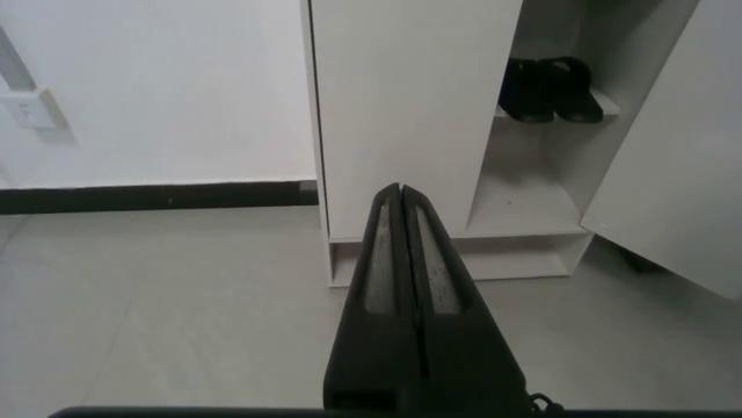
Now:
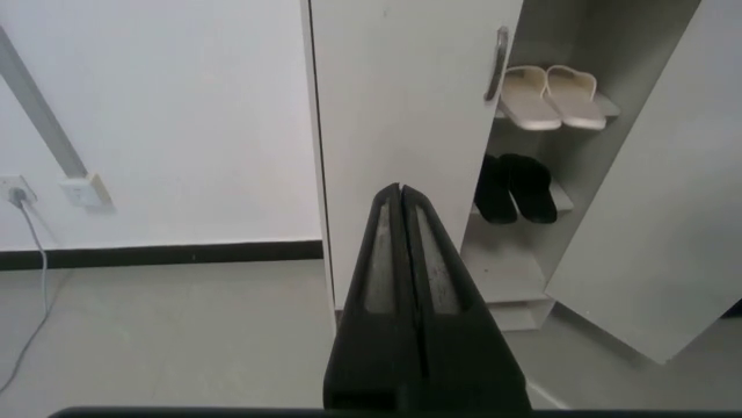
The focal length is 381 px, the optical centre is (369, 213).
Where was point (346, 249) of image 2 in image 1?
[341, 148]
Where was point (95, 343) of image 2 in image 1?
[48, 291]
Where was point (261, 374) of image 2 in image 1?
[242, 324]
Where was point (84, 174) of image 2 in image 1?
[31, 87]
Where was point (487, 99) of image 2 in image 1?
out of view
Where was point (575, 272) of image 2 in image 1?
[621, 191]
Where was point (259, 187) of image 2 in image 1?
[241, 108]
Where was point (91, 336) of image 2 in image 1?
[43, 284]
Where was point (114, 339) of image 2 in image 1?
[70, 287]
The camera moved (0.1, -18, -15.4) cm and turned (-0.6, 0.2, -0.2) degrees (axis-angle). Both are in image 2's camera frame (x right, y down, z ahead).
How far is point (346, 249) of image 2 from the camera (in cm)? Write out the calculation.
Match in image 1: (341, 148)
Lens distortion: small
Corrected for the turn = (341, 148) rotated by (0.6, -0.2, 0.2) degrees = (340, 144)
Disparity in y = 144 - 249 = -105 px
Pixels from centre = 144 - 213 = -69 px
Depth = (focal length · move down - pixels from centre · move ahead) / disparity = (381 · (-18) - (-69) · (-15.4)) / (-105) = (-6858 - 1062.6) / (-105) = -7920.6 / (-105) = 75.4 cm
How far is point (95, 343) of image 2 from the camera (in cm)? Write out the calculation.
Match in image 1: (48, 291)
Lens distortion: small
Corrected for the turn = (48, 291) rotated by (0.6, -0.2, 0.2) degrees = (46, 286)
Disparity in y = 286 - 343 = -57 px
Pixels from centre = 286 - 213 = 73 px
Depth = (focal length · move down - pixels from centre · move ahead) / disparity = (381 · (-18) - 73 · (-15.4)) / (-57) = (-6858 - (-1124.2)) / (-57) = -5733.8 / (-57) = 100.6 cm
